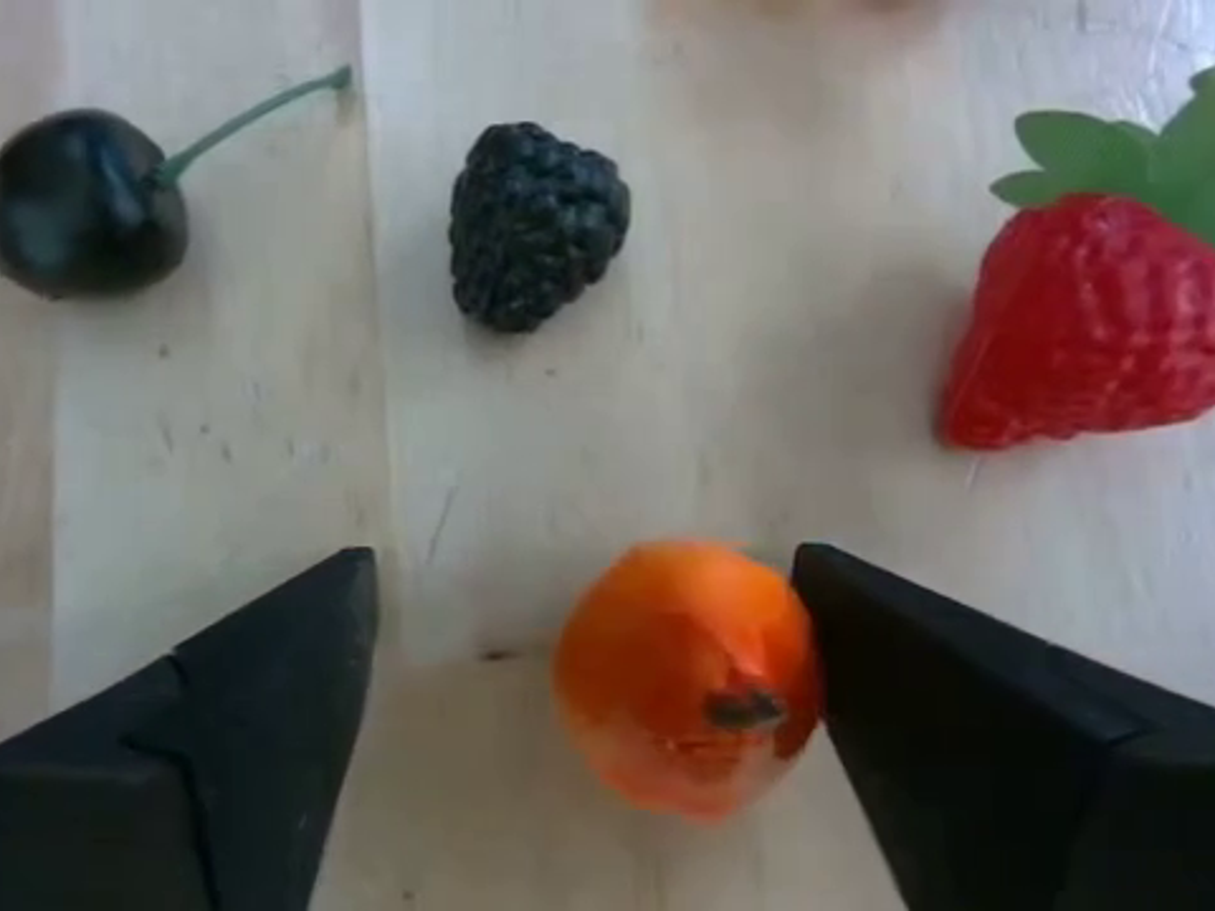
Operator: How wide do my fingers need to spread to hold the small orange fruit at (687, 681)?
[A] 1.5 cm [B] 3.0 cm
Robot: [B]
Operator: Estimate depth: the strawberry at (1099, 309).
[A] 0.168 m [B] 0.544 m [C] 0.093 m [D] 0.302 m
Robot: [C]
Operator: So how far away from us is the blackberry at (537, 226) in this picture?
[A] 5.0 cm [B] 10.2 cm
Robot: [B]
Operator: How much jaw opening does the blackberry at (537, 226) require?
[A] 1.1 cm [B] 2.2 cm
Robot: [B]
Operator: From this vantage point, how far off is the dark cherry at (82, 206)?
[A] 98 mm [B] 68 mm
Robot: [A]
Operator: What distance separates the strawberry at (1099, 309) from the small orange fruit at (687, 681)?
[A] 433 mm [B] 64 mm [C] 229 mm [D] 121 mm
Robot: [B]
